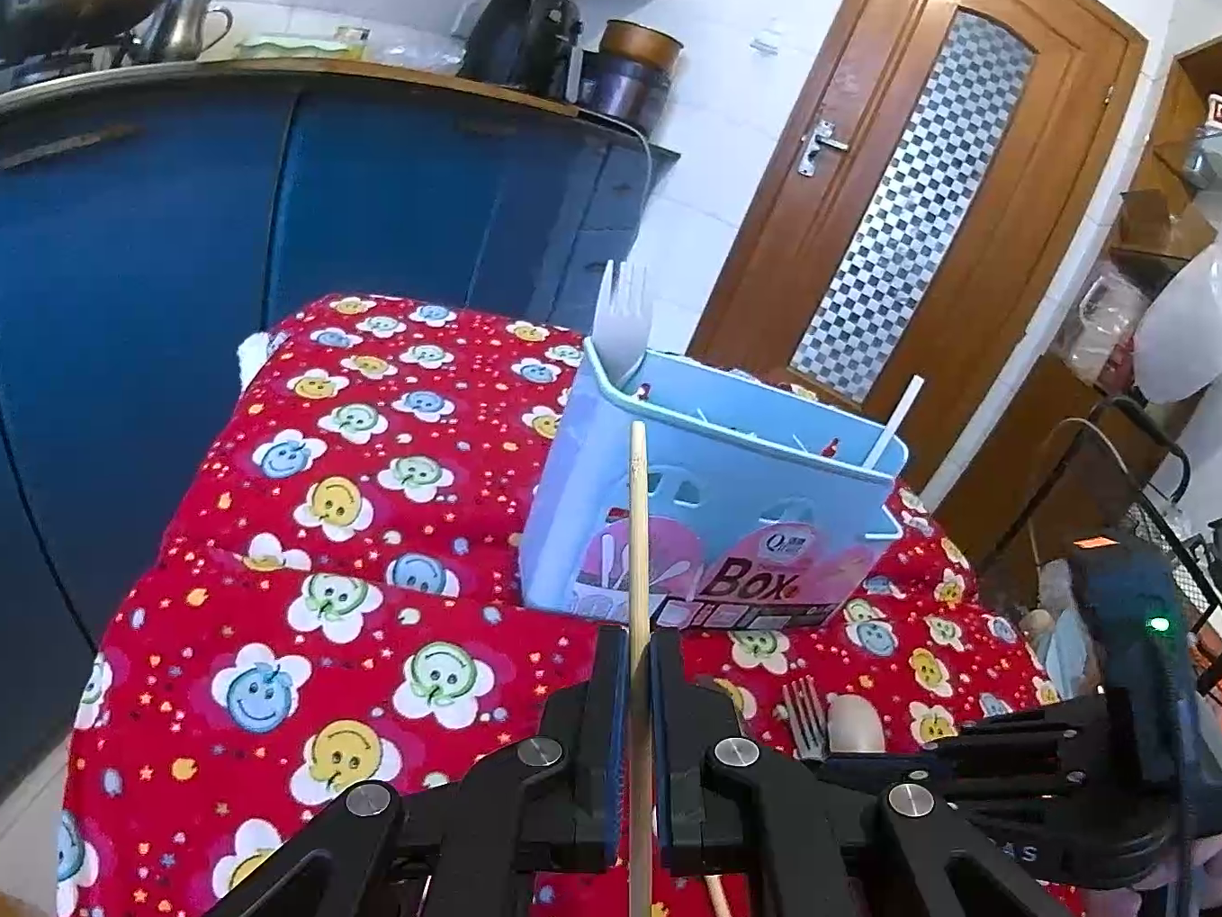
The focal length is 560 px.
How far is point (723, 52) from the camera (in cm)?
121.8
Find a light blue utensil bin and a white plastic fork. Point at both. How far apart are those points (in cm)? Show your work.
Light blue utensil bin: at (763, 529), depth ≈ 23.6 cm
White plastic fork: at (623, 306), depth ≈ 22.7 cm
Offset in the image plane ≈ 11.2 cm
Depth offset = 23.6 - 22.7 = 0.9 cm
Straight-line distance = √(offset in the image plane² + depth offset²) = √(11.2² + 0.9²) = 11.2 cm
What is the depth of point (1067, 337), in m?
1.075
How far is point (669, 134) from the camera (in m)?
1.395
